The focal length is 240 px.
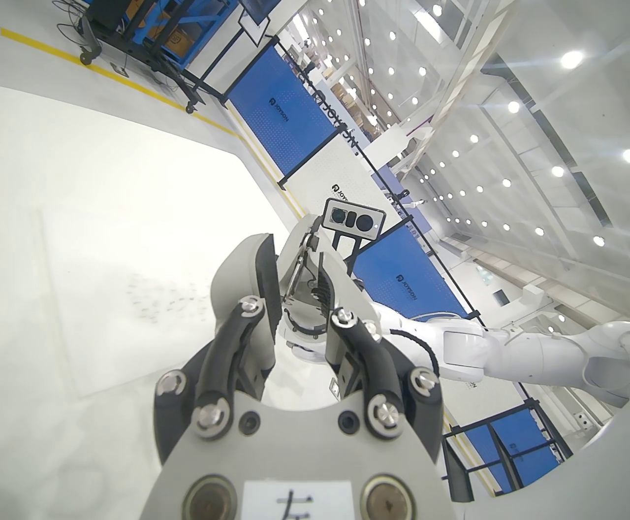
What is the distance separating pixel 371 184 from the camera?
2.887 m

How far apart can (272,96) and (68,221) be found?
3.412 metres

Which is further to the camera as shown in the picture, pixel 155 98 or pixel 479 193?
pixel 479 193

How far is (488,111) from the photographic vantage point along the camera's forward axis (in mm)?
4225

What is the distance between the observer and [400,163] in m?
6.747

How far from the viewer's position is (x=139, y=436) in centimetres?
20.2

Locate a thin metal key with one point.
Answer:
(296, 276)

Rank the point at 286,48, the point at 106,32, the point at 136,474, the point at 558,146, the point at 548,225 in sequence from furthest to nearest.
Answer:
the point at 548,225 > the point at 558,146 > the point at 286,48 > the point at 106,32 > the point at 136,474

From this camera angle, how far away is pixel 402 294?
3.080 meters

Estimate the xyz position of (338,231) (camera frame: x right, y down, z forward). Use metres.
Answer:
(0.037, -0.033, 0.262)

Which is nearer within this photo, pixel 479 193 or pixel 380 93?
pixel 479 193

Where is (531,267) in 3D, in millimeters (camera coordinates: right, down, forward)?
(5736, 179, 5669)

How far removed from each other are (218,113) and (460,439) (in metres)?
5.778

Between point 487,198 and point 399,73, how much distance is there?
12.261ft

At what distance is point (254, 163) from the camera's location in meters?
2.974

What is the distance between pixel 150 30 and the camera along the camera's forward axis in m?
1.955

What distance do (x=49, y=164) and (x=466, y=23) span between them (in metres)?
5.825

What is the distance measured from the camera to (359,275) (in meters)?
3.246
